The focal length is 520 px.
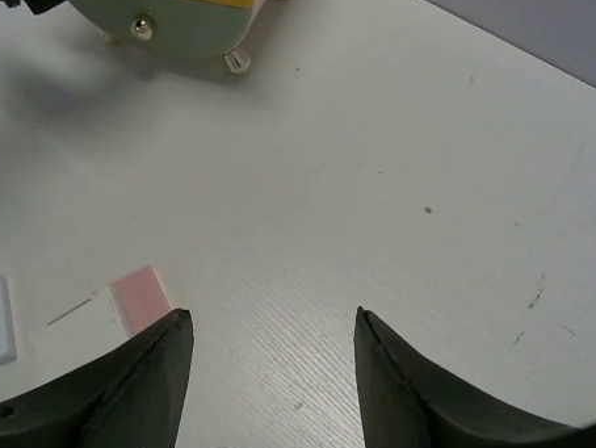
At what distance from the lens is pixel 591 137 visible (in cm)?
47.4

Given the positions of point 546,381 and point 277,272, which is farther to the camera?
point 277,272

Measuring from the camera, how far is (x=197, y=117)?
0.514m

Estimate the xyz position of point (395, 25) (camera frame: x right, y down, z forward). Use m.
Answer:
(0.104, -0.211, 0.566)

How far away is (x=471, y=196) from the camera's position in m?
0.447

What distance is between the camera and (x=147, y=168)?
1.587 feet

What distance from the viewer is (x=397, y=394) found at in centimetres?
8.9

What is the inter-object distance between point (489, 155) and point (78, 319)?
37.5 cm

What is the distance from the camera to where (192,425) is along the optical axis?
35.8cm

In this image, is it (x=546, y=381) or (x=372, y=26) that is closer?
(x=546, y=381)

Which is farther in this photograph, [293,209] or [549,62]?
[549,62]

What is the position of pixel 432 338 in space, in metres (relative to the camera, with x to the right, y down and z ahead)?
(0.101, 0.086, 0.382)

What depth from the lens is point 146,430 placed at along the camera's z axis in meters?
0.100

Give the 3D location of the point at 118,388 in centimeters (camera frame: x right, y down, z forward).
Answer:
(-3.1, 2.8, 8.6)

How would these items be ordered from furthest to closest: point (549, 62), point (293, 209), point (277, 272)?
point (549, 62)
point (293, 209)
point (277, 272)

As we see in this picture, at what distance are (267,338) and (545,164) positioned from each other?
0.289 meters

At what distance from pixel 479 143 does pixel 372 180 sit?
0.107m

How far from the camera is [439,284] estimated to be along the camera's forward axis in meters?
0.406

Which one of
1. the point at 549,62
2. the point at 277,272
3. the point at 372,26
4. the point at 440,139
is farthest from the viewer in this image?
the point at 372,26

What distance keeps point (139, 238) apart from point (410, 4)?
0.387m

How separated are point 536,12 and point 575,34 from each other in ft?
0.140

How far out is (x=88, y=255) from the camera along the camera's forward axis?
1.437 ft

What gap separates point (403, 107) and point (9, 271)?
38.7cm
